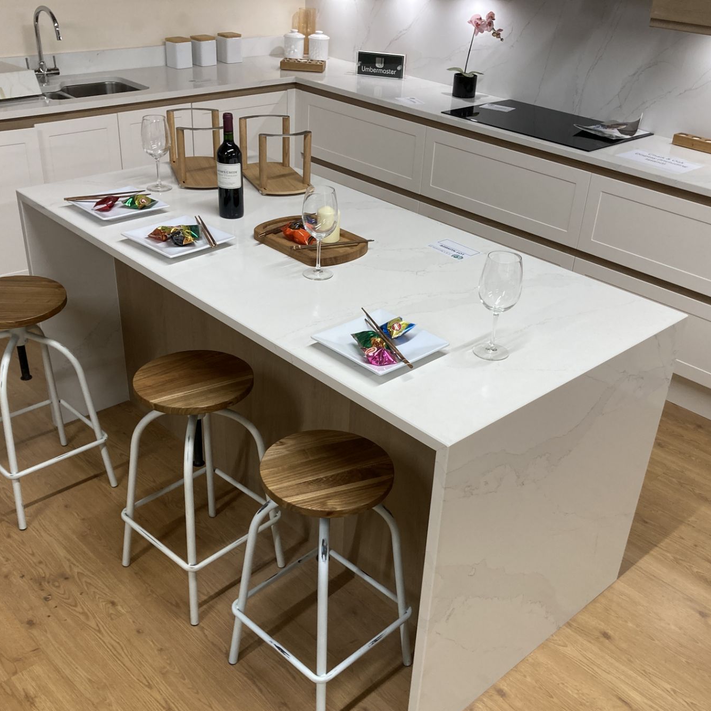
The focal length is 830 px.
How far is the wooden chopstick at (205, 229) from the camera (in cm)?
249.2
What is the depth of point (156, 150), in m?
2.691
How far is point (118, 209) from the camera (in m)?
2.635
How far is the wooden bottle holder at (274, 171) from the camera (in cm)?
293.2
